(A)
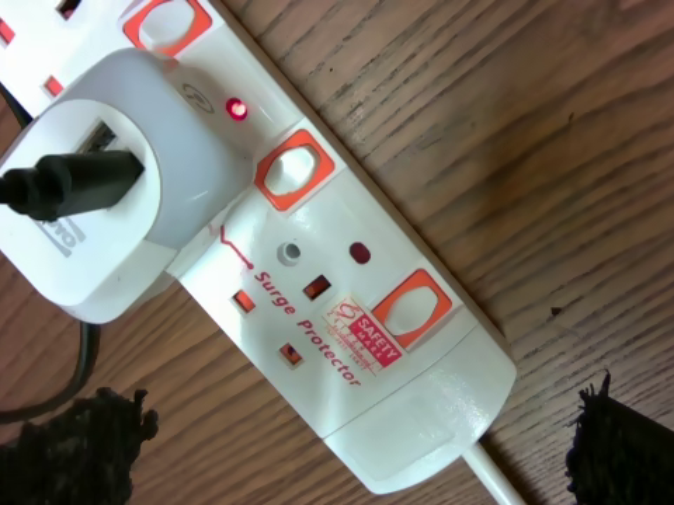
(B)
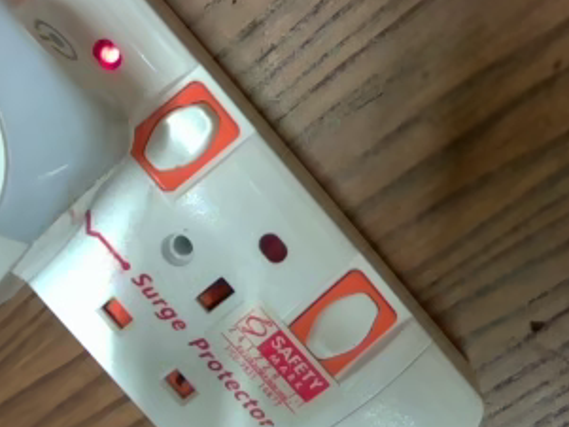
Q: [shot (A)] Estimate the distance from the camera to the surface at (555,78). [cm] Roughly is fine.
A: 13 centimeters
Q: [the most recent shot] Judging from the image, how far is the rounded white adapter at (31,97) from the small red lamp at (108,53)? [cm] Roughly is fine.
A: 3 centimeters
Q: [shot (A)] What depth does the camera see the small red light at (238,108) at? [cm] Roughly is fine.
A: 13 centimeters
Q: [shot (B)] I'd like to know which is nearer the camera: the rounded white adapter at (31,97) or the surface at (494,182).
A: The rounded white adapter at (31,97)
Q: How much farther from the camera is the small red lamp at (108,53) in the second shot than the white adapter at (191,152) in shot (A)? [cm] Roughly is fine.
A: 3 centimeters
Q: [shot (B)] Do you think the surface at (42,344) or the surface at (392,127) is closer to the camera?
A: The surface at (392,127)
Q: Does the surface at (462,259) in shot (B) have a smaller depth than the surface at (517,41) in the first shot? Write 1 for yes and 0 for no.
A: 0
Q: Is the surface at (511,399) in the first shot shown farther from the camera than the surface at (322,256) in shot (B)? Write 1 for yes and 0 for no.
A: 1
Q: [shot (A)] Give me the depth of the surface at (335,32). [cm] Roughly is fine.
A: 15 centimeters
